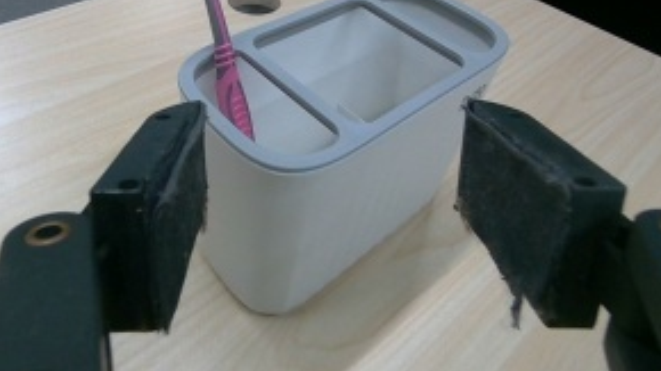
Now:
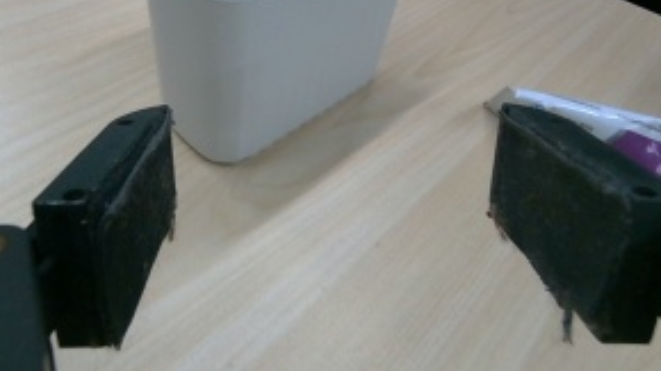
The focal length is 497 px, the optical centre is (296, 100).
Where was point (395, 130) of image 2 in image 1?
[465, 265]
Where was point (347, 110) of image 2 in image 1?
[408, 235]
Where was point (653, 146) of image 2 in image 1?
out of view
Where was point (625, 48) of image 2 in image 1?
out of view
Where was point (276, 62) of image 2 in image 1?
[337, 218]
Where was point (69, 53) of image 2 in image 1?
[95, 153]
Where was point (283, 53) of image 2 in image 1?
[346, 208]
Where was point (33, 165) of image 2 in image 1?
hidden
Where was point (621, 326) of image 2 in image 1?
on the gripper
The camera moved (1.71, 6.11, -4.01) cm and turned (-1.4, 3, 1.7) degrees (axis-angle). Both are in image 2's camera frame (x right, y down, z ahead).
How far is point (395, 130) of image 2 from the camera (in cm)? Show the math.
Match in image 1: (465, 265)
Lens distortion: small
With the camera's turn undone = (465, 265) rotated by (1.4, -3, -1.7) degrees = (440, 244)
Shift in y = 244 - 130 = 114 px
Pixels from centre = 244 - 100 = 144 px
Depth = (focal length · move down - pixels from centre · move ahead) / shift = (497 · 6.11 - 144 · (-4.01)) / 114 = (3036.67 - (-577.44)) / 114 = 3614.11 / 114 = 31.7 cm
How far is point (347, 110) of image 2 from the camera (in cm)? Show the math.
Match in image 1: (408, 235)
Lens distortion: small
With the camera's turn undone = (408, 235) rotated by (1.4, -3, -1.7) degrees = (384, 218)
Shift in y = 218 - 110 = 108 px
Pixels from centre = 218 - 100 = 118 px
Depth = (focal length · move down - pixels from centre · move ahead) / shift = (497 · 6.11 - 118 · (-4.01)) / 108 = (3036.67 - (-473.18)) / 108 = 3509.85 / 108 = 32.5 cm
